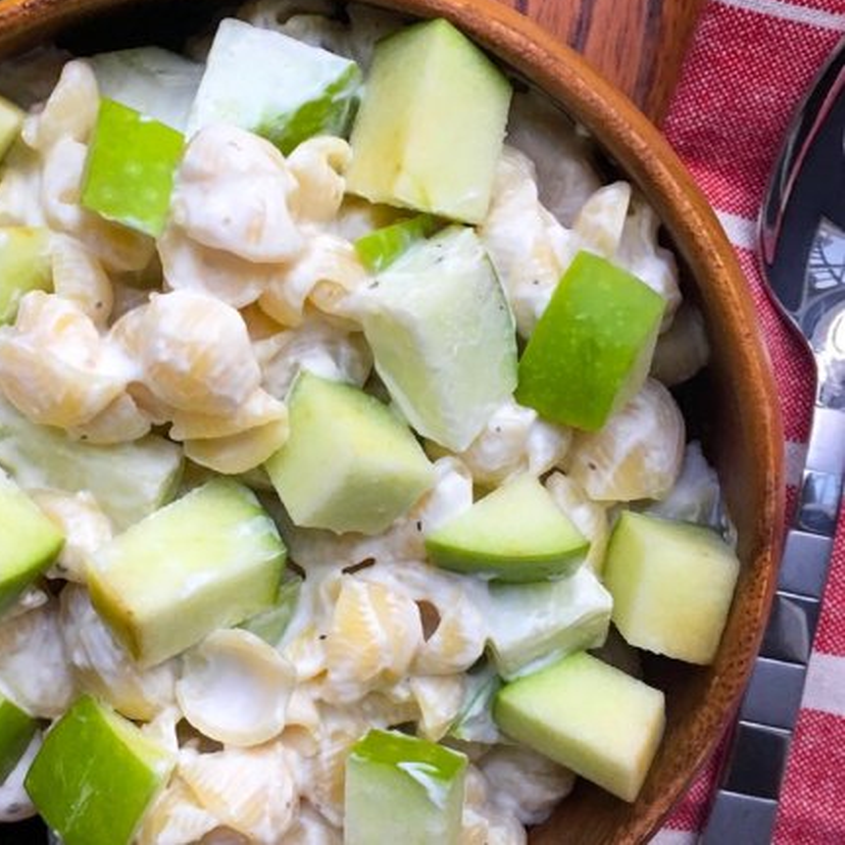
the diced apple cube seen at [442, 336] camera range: 36 centimetres
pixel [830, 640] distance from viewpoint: 41 centimetres
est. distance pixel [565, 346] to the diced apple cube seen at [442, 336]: 2 centimetres
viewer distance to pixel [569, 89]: 36 centimetres
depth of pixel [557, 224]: 37 centimetres
